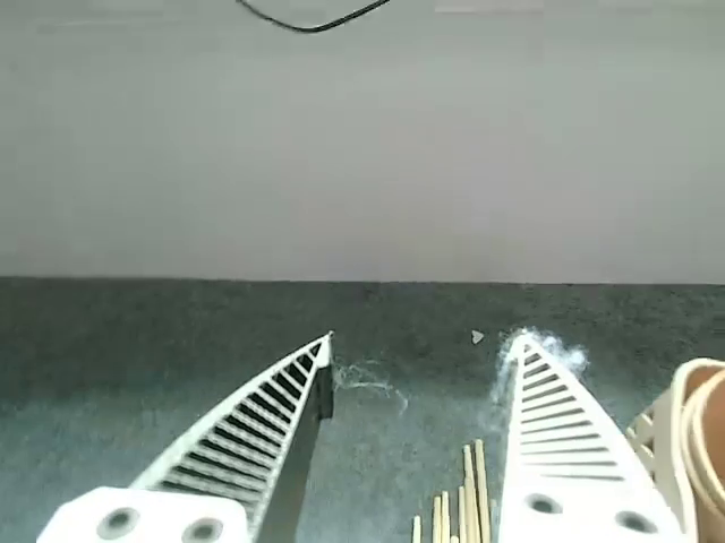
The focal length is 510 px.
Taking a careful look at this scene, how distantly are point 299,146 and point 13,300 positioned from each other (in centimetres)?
33.6

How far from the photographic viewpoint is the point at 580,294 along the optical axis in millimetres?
483

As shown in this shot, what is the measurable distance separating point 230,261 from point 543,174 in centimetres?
30.9

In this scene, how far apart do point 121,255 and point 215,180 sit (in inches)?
5.84

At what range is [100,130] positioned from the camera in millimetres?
431

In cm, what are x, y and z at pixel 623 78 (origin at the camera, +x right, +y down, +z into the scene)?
(18.6, -13.7, 36.4)

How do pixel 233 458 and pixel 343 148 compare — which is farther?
pixel 343 148

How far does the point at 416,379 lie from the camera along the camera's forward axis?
421mm

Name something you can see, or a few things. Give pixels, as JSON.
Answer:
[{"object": "chopsticks", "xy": [465, 498]}]

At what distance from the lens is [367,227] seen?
0.481 metres

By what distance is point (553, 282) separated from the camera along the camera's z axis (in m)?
0.495

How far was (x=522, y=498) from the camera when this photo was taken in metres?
0.077

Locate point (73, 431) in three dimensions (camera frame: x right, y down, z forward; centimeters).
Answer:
(-22.8, 12.6, 40.5)

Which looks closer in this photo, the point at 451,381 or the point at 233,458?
the point at 233,458

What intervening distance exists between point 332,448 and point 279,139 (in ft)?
0.819

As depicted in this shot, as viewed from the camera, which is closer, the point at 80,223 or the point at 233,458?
the point at 233,458

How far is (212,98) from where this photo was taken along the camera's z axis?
0.402 m

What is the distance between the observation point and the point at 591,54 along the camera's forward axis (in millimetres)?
353
